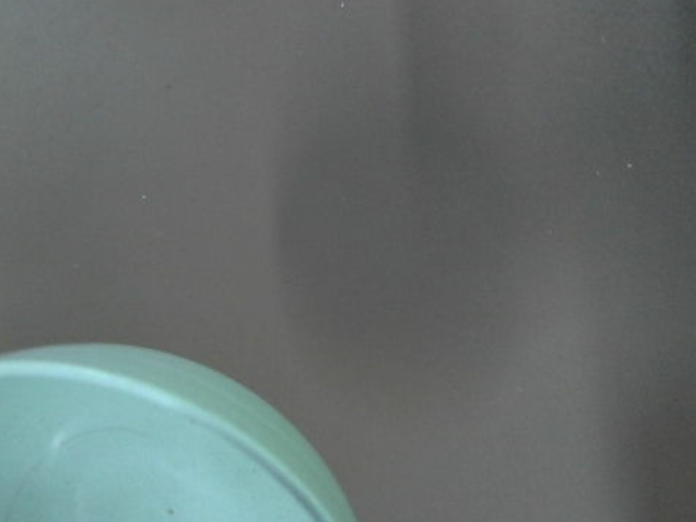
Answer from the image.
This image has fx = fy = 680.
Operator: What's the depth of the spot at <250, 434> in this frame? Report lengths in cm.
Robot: Roughly 16.5 centimetres.
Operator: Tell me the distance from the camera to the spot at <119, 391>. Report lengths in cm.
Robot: Roughly 17.9 centimetres.
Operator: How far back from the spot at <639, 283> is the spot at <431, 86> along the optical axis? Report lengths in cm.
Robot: Roughly 4.9 centimetres.
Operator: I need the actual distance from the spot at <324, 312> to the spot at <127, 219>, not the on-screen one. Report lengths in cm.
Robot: Roughly 16.5 centimetres.
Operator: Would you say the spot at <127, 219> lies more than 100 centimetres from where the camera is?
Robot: No.
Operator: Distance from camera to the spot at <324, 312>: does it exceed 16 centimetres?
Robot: Yes.
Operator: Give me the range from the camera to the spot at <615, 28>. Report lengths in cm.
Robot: Roughly 31.2 centimetres.
